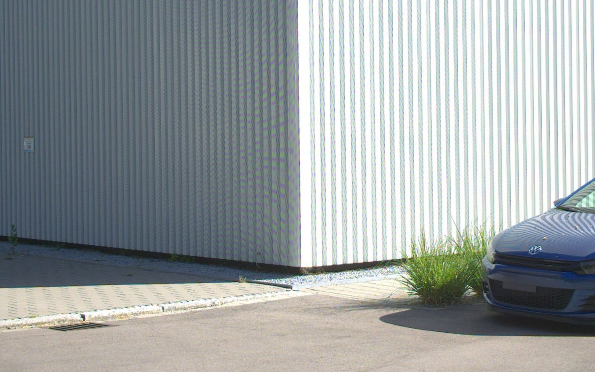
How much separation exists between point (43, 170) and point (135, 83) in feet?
9.15

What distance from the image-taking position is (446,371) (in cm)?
947

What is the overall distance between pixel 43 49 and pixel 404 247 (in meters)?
6.69

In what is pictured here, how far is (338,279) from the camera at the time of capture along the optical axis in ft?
49.0

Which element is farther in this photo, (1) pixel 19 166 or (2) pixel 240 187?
(1) pixel 19 166

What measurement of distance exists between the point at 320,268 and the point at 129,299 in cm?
225

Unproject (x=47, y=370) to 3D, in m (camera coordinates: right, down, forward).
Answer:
(-1.78, 1.30, 9.71)

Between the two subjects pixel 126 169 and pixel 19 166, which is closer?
pixel 126 169

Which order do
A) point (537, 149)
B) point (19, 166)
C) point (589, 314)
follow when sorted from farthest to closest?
point (19, 166) → point (537, 149) → point (589, 314)

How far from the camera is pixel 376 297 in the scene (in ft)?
45.3

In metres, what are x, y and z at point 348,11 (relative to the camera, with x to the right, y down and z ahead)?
(0.57, -1.92, 15.04)

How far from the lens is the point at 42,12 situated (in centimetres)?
1947

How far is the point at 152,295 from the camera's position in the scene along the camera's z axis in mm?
14259

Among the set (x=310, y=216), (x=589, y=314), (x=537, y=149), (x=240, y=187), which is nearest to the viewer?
(x=589, y=314)

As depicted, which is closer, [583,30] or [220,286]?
[220,286]

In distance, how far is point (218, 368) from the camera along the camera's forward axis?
962 centimetres

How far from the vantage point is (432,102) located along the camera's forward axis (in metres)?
15.9

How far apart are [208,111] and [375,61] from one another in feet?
7.30

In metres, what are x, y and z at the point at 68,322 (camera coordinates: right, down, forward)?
(-2.04, 1.22, 12.21)

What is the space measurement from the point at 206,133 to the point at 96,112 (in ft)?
8.63

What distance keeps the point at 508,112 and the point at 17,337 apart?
735 centimetres

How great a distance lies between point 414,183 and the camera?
15.7 m

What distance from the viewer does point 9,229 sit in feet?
67.1
